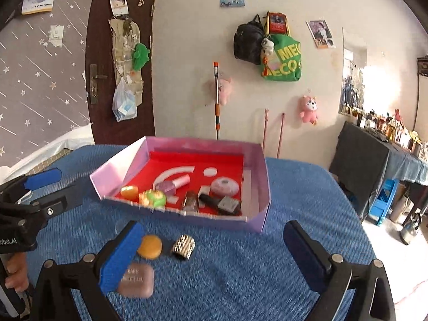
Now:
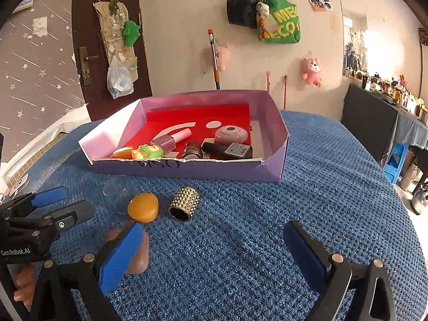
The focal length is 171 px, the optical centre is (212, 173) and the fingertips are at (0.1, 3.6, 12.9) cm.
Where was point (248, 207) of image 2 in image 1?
[232, 253]
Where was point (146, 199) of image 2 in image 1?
[152, 242]
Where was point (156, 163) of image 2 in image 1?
[160, 211]
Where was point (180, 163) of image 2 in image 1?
[181, 215]
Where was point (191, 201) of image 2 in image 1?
[188, 247]
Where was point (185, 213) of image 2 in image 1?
[183, 256]
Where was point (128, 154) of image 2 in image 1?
[134, 195]
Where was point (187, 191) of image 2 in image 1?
[186, 239]
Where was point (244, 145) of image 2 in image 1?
[235, 199]
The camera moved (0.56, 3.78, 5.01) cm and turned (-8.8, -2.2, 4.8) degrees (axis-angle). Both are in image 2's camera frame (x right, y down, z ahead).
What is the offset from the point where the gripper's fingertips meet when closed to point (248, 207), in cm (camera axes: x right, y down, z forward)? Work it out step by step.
Same point in image 1: (232, 253)
Lens distortion: too large to triangulate
Depth by eye: about 18.2 cm
Right of the camera = (x - centre x) * depth / focal length = (248 - 212) * 18.2 / 171 = 3.8 cm
Down from the camera = (y - centre y) * depth / focal length = (207 - 173) * 18.2 / 171 = 3.6 cm
Offset = (right, down, depth) - fingertips = (3.8, 3.6, 18.2) - (0.1, 3.6, 12.9) = (3.7, 0.0, 5.3) cm
Would closing now pinch that exact spot? no
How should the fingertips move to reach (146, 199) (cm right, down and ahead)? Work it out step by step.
Same point in image 1: (152, 242)
Lens distortion: too large to triangulate
Depth by eye: about 17.9 cm
Right of the camera: about -7.3 cm
Down from the camera: about 3.0 cm
Offset = (right, down, depth) - fingertips = (-7.3, 3.0, 17.9) - (0.1, 3.6, 12.9) = (-7.4, -0.6, 5.0) cm
Would closing now pinch that exact spot? no
